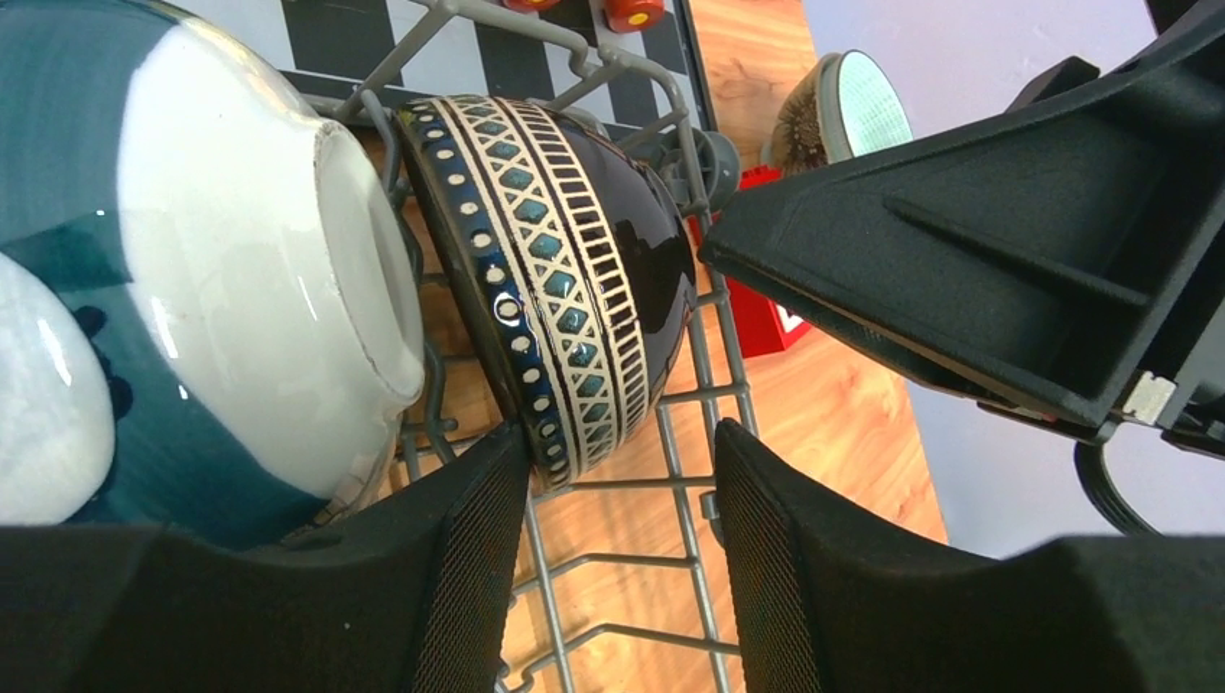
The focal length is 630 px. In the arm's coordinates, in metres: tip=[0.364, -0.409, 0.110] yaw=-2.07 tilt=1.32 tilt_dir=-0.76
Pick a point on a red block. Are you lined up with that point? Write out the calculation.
Red block: at (772, 325)
Where the gripper would land, going straight down: (620, 430)
Error right in the picture: about 0.180 m
Error up in the picture: about 0.097 m
Picture right, in the arm's axes = (cos(yaw), sin(yaw)) = (cos(-2.07), sin(-2.07)) = (-0.479, -0.878)
Picture up, in the arm's axes = (-sin(yaw), cos(yaw)) = (0.878, -0.479)
Move = error right * picture right + error up * picture up = 0.180 * (-0.479, -0.878) + 0.097 * (0.878, -0.479) = (-0.001, -0.205) m
Goal = tip + move = (0.364, -0.409) + (-0.001, -0.205) = (0.363, -0.614) m
Distance to move = sqrt((-0.001)^2 + (-0.205)^2) = 0.205 m
Lined up (within 0.02 m)? 0.205 >= 0.02, so no
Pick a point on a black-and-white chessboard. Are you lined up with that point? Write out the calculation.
Black-and-white chessboard: at (325, 39)
Where the gripper would land, going straight down: (620, 430)
Error right in the picture: about -0.065 m
Error up in the picture: about 0.122 m
Picture right, in the arm's axes = (cos(yaw), sin(yaw)) = (cos(-2.07), sin(-2.07)) = (-0.479, -0.878)
Picture up, in the arm's axes = (-sin(yaw), cos(yaw)) = (0.878, -0.479)
Move = error right * picture right + error up * picture up = -0.065 * (-0.479, -0.878) + 0.122 * (0.878, -0.479) = (0.138, -0.001) m
Goal = tip + move = (0.364, -0.409) + (0.138, -0.001) = (0.502, -0.410) m
Distance to move = sqrt(0.138^2 + (-0.001)^2) = 0.138 m
Lined up (within 0.02 m)? 0.138 >= 0.02, so no
